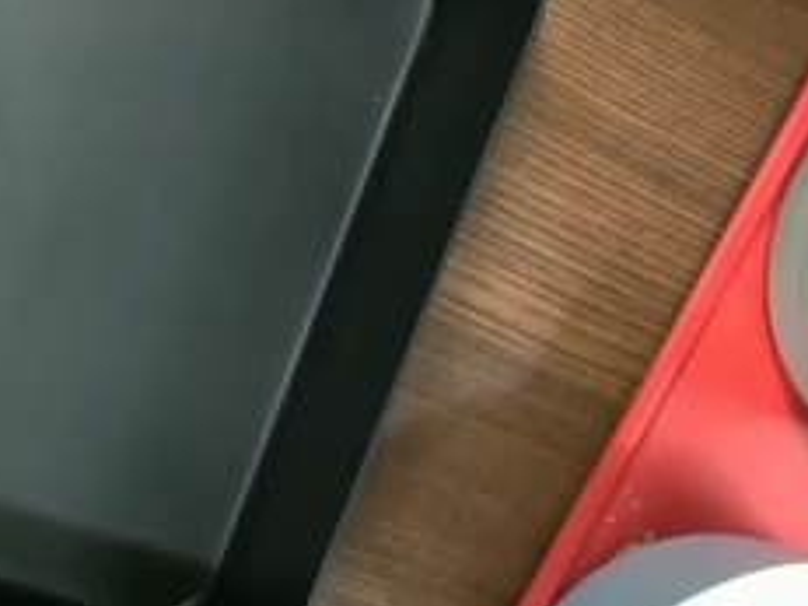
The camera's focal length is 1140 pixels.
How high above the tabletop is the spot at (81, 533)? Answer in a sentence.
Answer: The spot at (81, 533) is 0.0 centimetres above the tabletop.
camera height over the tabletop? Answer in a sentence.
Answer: The camera is 25.1 centimetres above the tabletop.
